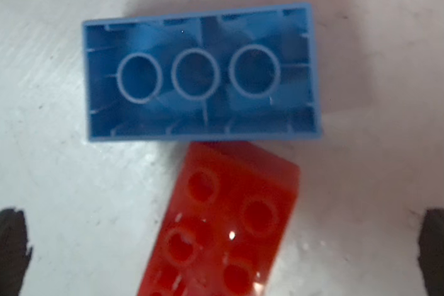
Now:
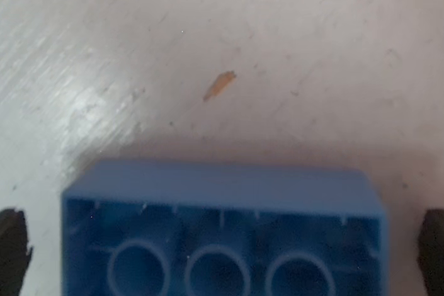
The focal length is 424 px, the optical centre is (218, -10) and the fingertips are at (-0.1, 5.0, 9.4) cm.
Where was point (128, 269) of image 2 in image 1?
[131, 76]
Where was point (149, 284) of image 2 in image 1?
[147, 85]
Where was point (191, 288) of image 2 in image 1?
[177, 81]
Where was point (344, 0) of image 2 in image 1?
out of view
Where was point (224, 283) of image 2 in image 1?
[201, 78]
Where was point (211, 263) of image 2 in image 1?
[191, 63]
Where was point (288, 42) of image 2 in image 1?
out of view
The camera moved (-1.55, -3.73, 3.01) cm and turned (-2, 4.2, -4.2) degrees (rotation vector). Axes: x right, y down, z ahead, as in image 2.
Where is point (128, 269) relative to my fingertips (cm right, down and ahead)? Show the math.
Same point in image 1: (131, 76)
Lens distortion: small
Corrected for the turn = (131, 76) rotated by (2, -4.2, 4.2) degrees = (93, 54)
Shift in y = 54 − 269 = -215 px
Pixels from centre = 54 − (-10) = 64 px
Depth = (focal length × move down − pixels from centre × move ahead) / shift = (424 × (-3.73) − 64 × 3.01) / (-215) = (-1581.52 − 192.64) / (-215) = -1774.16 / (-215) = 8.3 cm
Right of the camera ≈ -1.7 cm
Down from the camera ≈ 5.1 cm
From the fingertips = (right, down, depth) − fingertips = (-1.7, 5.1, 8.3) − (-0.1, 5.0, 9.4) = (-1.6, 0.1, -1.1) cm
If I closed now, would that point be between the fingertips? yes
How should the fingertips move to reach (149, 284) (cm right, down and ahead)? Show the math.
Same point in image 1: (147, 85)
Lens distortion: small
Corrected for the turn = (147, 85) rotated by (2, -4.2, 4.2) degrees = (109, 64)
Shift in y = 64 − 284 = -220 px
Pixels from centre = 64 − (-10) = 74 px
Depth = (focal length × move down − pixels from centre × move ahead) / shift = (424 × (-3.73) − 74 × 3.01) / (-220) = (-1581.52 − 222.74) / (-220) = -1804.26 / (-220) = 8.2 cm
Right of the camera ≈ -1.3 cm
Down from the camera ≈ 5.3 cm
From the fingertips = (right, down, depth) − fingertips = (-1.3, 5.3, 8.2) − (-0.1, 5.0, 9.4) = (-1.2, 0.3, -1.2) cm
If I closed now, would that point be between the fingertips? yes
